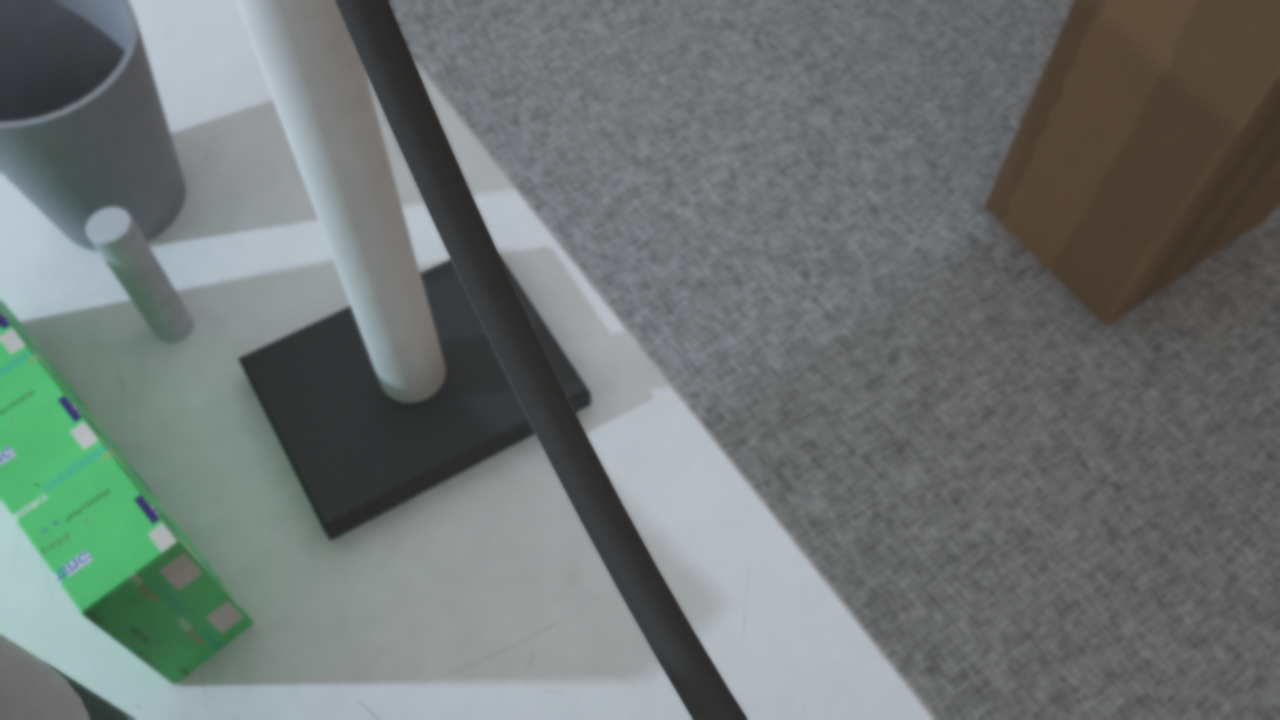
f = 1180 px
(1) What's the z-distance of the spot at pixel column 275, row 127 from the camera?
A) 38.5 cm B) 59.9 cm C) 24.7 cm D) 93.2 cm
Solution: B
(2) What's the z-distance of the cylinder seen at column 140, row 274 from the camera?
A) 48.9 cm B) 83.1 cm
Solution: A
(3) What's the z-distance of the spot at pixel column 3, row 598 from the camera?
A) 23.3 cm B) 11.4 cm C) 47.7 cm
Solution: C
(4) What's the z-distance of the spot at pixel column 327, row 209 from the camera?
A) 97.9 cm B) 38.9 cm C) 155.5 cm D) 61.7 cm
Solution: B
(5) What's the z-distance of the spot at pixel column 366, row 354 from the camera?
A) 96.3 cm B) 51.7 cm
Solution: B
